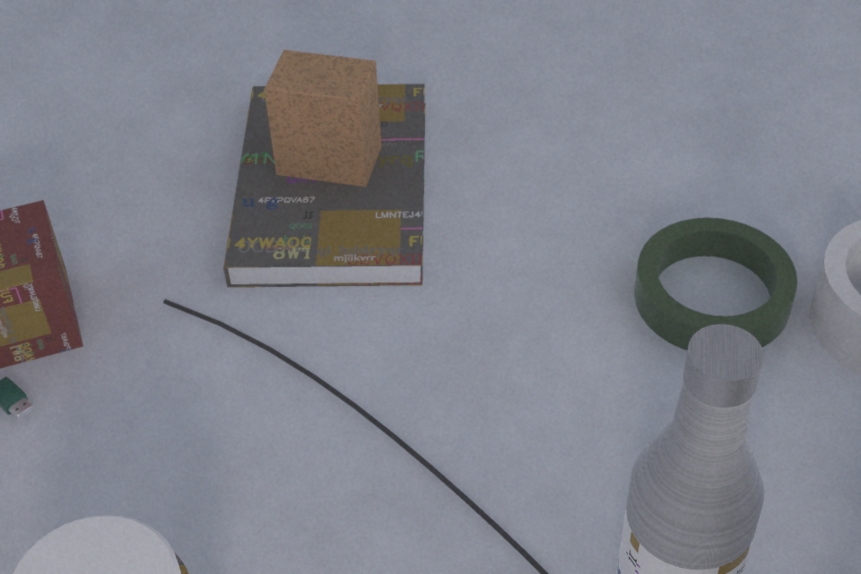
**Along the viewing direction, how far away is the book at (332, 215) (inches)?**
35.3 inches.

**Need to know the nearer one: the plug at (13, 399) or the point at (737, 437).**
The point at (737, 437).

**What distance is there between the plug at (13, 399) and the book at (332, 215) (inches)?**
9.4 inches.

